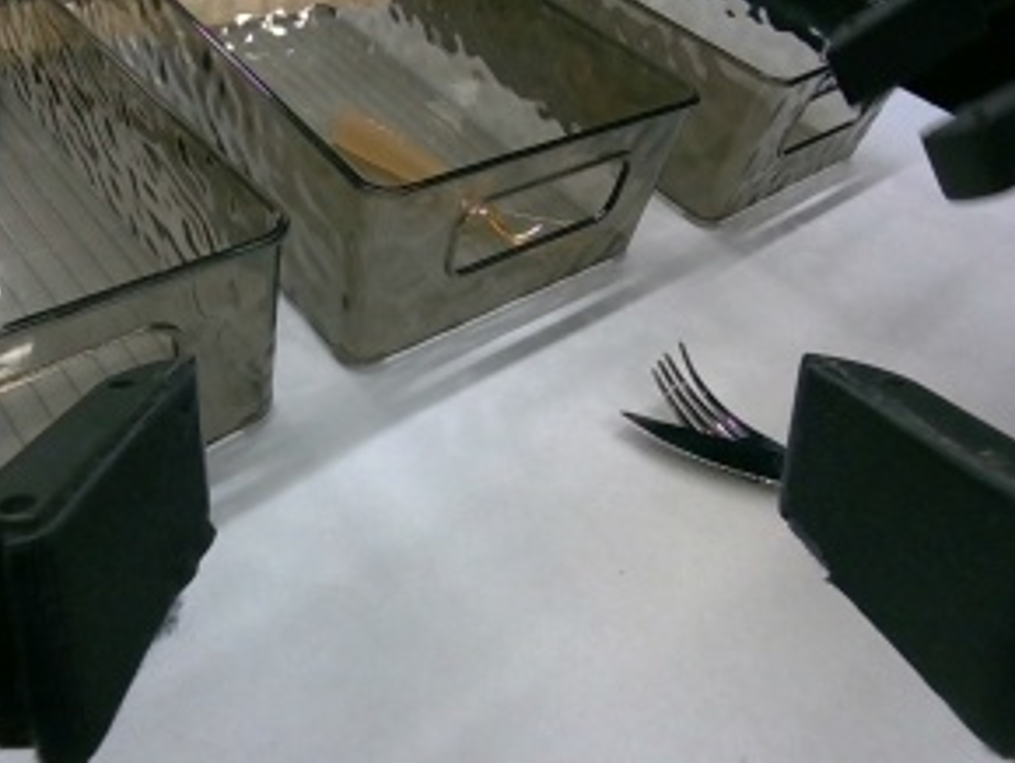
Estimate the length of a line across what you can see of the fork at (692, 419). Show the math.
Physical span ≈ 4.8 cm
Opposite edges: (654, 381), (751, 478)
Span in pixels = √((751 − 654)² + (478 − 381)²) = 137 px
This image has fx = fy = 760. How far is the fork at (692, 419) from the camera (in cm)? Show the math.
Distance from the camera = focal length × physical span ÷ span in pixels = 760 × 4.8 ÷ 137 = 26.6 cm
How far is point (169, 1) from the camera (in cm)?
27.2
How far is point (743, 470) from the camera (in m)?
0.25
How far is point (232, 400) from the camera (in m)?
0.22
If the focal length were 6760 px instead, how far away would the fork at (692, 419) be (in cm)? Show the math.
Distance from the camera = focal length × physical span ÷ span in pixels = 6760 × 4.8 ÷ 137 = 236.8 cm
